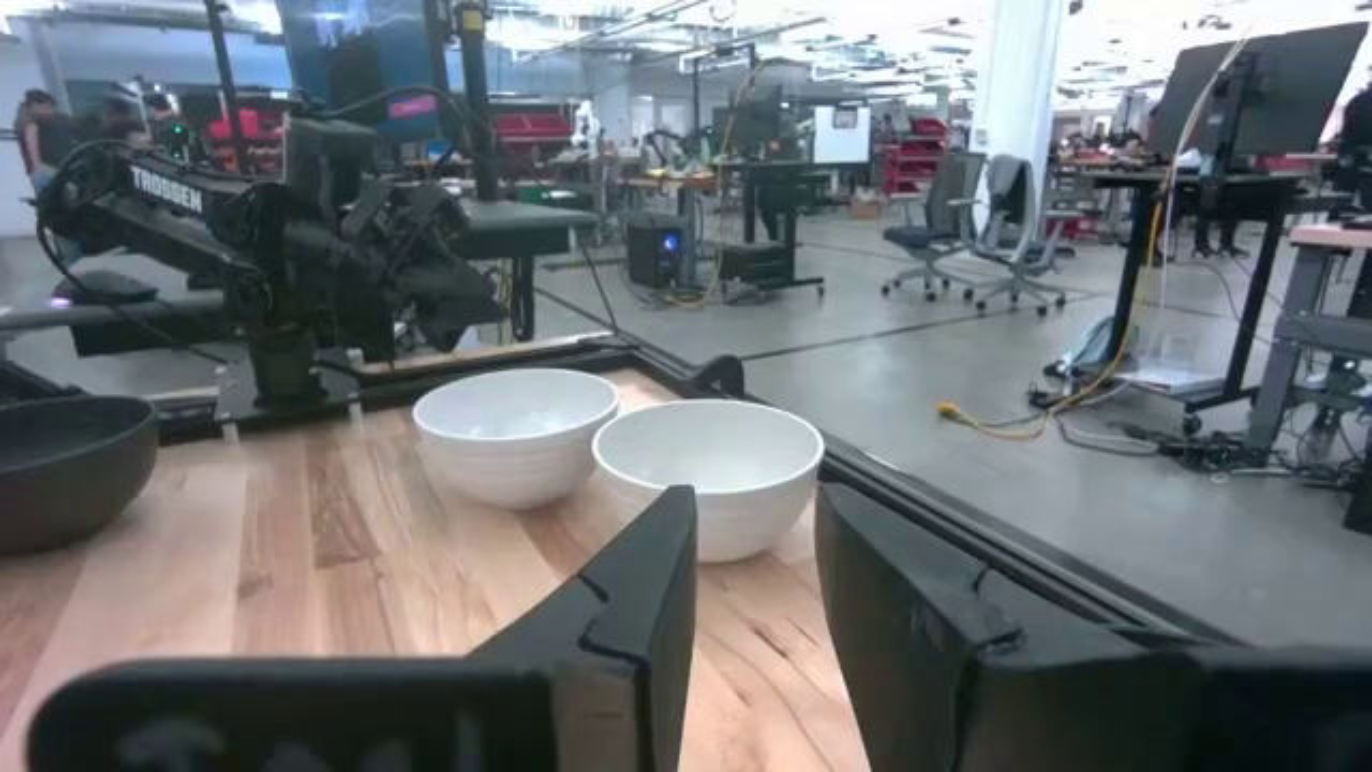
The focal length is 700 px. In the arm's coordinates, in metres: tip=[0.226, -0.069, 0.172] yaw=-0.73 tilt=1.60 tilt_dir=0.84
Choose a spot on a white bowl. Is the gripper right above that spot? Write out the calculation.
White bowl: pixel (736, 449)
Where the gripper would land: below the picture
Error right in the picture: about 0.029 m
Error up in the picture: about 0.375 m
Picture right, in the arm's axes = (cos(yaw), sin(yaw)) = (cos(-0.73), sin(-0.73)) = (0.745, -0.667)
Picture up, in the arm's axes = (-sin(yaw), cos(yaw)) = (0.667, 0.745)
Move = error right * picture right + error up * picture up = 0.029 * (0.745, -0.667) + 0.375 * (0.667, 0.745) = (0.272, 0.260) m
Target = tip + move = (0.226, -0.069) + (0.272, 0.260) = (0.498, 0.191) m
Length of the move = sqrt(0.272^2 + 0.260^2) = 0.376 m
Lined up (within 0.02 m)? 0.376 >= 0.02, so no
